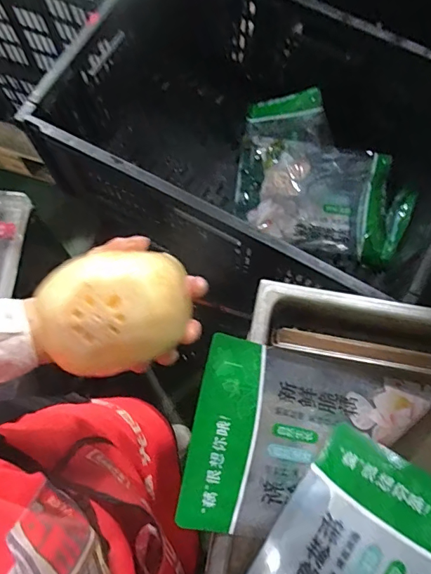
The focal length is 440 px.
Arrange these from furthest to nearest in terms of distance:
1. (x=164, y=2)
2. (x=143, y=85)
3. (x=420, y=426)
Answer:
1. (x=143, y=85)
2. (x=164, y=2)
3. (x=420, y=426)

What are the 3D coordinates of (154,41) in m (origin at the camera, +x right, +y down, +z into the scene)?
(-0.103, -0.416, 0.811)

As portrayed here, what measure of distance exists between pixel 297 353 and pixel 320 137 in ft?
1.499

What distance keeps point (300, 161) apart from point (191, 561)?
0.678m

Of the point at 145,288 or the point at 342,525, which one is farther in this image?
the point at 342,525

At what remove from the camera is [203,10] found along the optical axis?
787 mm

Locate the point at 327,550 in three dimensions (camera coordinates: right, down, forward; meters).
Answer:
(0.105, 0.247, 0.388)

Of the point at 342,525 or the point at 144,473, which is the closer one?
the point at 342,525

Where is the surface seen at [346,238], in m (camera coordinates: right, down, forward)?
(0.232, -0.082, 0.785)

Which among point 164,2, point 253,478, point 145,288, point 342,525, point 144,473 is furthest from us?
point 164,2

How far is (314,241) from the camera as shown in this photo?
78.5cm

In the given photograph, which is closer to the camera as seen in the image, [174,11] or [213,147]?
[174,11]

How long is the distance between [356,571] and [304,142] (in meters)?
0.656

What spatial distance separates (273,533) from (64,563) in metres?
0.203

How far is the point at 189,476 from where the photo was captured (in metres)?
0.428

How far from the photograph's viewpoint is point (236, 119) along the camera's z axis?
0.892 meters

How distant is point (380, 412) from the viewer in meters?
0.497

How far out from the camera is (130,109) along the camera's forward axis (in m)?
0.867

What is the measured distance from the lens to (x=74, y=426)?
486mm

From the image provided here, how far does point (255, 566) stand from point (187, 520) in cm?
8.0

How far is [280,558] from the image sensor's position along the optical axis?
0.369 m

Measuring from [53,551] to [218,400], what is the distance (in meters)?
0.235

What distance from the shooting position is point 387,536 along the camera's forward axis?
391 mm
